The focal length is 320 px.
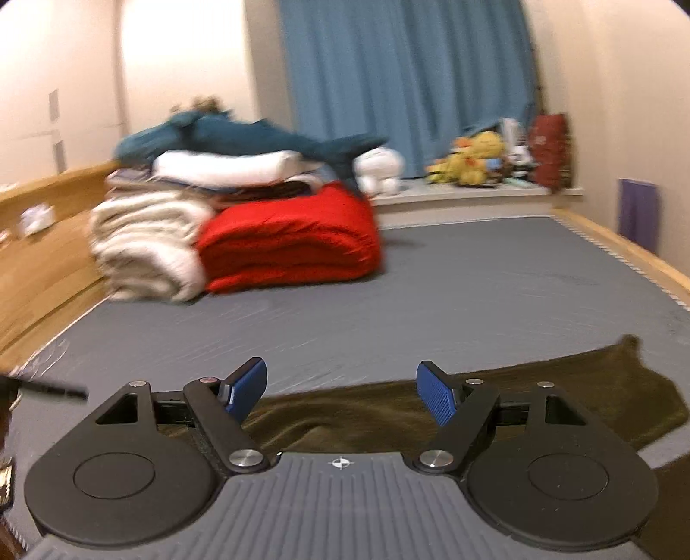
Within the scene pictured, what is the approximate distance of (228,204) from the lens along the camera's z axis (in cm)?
106.1

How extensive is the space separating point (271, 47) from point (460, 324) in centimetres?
182.0

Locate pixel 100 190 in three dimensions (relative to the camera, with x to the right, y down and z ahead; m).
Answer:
(-1.164, -0.496, 1.177)

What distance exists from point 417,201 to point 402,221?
0.116m

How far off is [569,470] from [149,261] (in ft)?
4.044

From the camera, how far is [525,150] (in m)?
1.316

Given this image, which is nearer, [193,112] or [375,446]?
[375,446]

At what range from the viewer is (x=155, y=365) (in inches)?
28.17

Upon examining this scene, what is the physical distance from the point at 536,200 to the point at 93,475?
5.359 feet

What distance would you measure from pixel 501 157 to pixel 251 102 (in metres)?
1.240

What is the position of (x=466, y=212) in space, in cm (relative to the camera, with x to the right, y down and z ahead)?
(56.5, -37.0, 137.0)

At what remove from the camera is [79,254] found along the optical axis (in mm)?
1073

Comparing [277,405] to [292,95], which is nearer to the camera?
[277,405]

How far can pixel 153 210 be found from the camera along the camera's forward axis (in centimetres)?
102.3

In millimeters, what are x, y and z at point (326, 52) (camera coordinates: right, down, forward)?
(-105, -1553, 1665)

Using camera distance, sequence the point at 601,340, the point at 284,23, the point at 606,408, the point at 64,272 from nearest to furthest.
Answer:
the point at 606,408 → the point at 601,340 → the point at 64,272 → the point at 284,23

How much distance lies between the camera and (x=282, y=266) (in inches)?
40.06

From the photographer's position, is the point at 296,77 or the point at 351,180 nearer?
the point at 351,180

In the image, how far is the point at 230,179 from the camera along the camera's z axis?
39.87 inches

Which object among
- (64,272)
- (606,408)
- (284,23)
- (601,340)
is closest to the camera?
(606,408)

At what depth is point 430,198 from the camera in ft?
4.517

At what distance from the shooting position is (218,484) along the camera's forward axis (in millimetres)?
50

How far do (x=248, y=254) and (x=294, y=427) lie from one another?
65.8 centimetres
